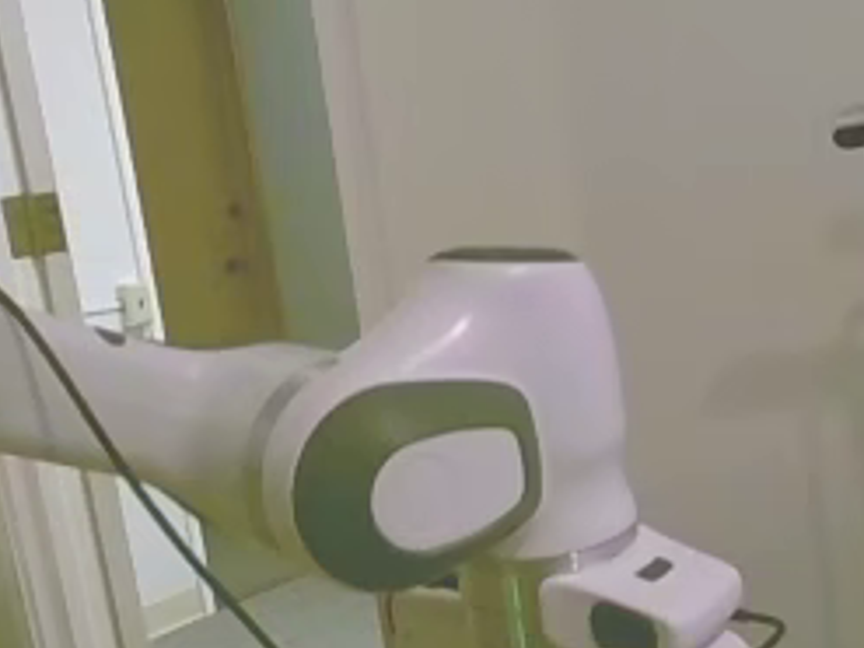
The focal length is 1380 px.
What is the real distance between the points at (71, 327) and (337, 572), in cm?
15.6
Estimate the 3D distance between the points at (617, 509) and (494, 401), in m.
0.092
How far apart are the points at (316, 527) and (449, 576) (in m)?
0.160
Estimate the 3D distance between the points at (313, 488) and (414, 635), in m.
0.181
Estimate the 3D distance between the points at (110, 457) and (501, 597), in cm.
18.2
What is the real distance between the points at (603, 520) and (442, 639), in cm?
12.1
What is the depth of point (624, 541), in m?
0.615
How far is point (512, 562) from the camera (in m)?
0.605
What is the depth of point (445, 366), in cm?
55.5
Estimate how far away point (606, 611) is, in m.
0.594
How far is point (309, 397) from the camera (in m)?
0.543
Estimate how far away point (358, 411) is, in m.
0.530
